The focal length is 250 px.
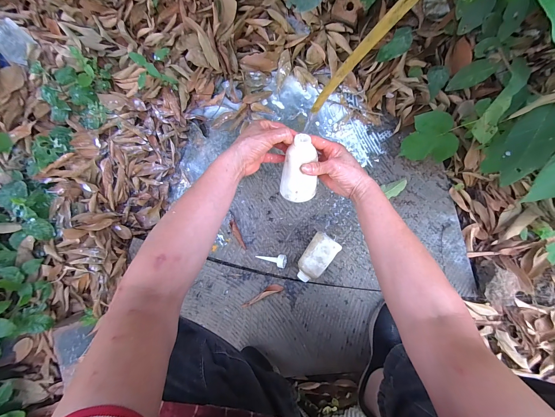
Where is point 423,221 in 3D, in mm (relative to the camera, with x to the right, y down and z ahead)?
(332, 29, 568)

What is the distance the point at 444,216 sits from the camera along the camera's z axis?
563 mm

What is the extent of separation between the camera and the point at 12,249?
630mm

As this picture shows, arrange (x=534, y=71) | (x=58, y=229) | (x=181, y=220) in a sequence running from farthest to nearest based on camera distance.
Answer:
1. (x=58, y=229)
2. (x=534, y=71)
3. (x=181, y=220)

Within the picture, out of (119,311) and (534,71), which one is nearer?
(119,311)

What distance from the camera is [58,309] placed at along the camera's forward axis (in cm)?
63.6

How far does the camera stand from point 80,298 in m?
0.64

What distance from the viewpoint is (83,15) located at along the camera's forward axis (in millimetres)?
668

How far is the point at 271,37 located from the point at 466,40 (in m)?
0.43

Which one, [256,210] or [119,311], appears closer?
[119,311]

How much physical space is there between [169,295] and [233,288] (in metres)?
0.32

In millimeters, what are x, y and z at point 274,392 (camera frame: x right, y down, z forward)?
(-6, 317, 430)

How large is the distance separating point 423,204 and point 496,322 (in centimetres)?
28.1

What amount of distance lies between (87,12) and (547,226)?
4.001 feet

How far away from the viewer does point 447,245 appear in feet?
1.81

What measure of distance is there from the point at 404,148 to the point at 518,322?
42.2 cm

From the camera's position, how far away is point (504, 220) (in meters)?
0.53

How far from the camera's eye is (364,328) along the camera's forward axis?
54.9 centimetres

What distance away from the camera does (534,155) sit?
382 mm

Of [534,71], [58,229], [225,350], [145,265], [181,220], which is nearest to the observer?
[145,265]

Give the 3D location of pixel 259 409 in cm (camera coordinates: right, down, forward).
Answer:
(-2.8, 30.5, 38.0)

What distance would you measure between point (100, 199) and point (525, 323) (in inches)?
39.65

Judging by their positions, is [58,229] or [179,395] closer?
[179,395]
